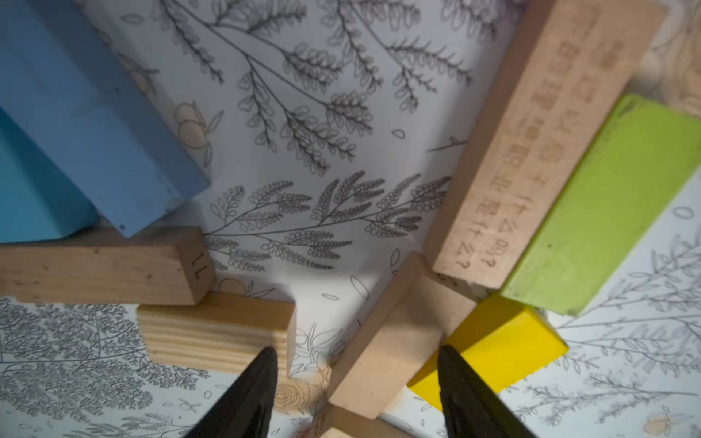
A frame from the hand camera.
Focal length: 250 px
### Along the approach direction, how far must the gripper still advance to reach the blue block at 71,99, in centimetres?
Estimated 1cm.

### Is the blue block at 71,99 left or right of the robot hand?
Left, judging by the image.

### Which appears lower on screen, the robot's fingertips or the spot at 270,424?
In the photo, the spot at 270,424 appears lower than the robot's fingertips.

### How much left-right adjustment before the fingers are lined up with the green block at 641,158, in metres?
About 0.07m right.

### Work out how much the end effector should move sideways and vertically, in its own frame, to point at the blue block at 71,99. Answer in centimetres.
The gripper should go 8cm left and 8cm up.

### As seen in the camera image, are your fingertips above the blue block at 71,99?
No.

